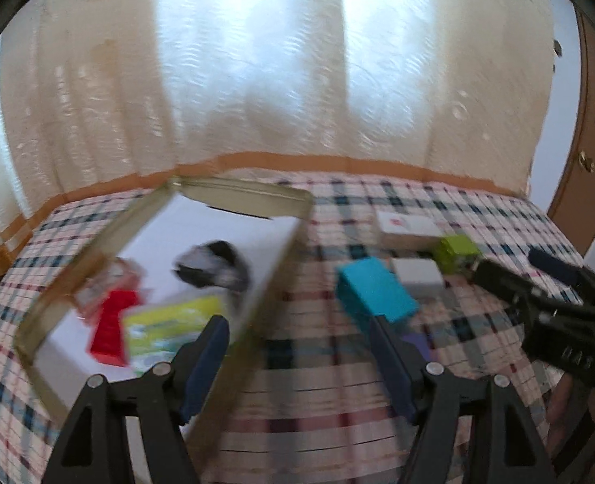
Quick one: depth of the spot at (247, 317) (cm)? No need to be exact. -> 13
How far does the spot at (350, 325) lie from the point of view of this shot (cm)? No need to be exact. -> 19
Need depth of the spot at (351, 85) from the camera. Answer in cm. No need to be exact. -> 31
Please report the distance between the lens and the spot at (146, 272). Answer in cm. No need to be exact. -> 22
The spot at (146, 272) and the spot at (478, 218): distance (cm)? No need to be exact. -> 47
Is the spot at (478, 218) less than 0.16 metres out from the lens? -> no
